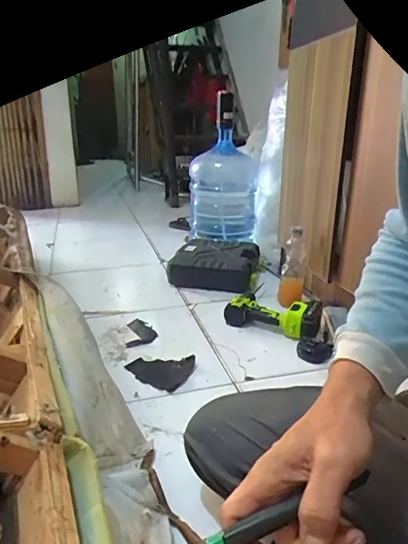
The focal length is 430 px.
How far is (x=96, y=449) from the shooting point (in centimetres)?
63.2

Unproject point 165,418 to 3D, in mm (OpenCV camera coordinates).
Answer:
(-70, 265, 770)

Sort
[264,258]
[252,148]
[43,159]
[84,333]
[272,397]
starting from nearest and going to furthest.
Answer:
[272,397] → [84,333] → [264,258] → [252,148] → [43,159]

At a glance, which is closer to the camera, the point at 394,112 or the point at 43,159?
the point at 394,112

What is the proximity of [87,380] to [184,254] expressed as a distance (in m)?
0.711

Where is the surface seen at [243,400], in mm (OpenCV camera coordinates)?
(54, 177, 591)

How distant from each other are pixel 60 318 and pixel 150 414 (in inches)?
9.66

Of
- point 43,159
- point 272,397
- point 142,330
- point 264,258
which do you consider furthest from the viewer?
point 43,159

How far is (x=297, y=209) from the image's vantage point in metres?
1.270

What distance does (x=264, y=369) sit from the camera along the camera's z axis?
36.19 inches

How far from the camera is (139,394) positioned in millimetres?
833

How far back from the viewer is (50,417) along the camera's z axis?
1.704ft

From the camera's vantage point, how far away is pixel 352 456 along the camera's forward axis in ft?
0.998

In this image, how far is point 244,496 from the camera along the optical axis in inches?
12.40

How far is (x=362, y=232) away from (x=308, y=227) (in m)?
0.175

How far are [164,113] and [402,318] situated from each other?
237.5cm

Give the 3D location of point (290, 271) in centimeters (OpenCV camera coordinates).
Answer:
(23.8, -0.2, 118.5)

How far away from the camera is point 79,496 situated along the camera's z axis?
0.457 m

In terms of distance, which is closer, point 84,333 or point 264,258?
point 84,333

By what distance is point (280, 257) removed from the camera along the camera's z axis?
1513 millimetres

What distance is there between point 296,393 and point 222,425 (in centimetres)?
10.4

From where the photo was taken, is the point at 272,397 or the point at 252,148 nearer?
the point at 272,397

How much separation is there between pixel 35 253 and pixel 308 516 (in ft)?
4.548
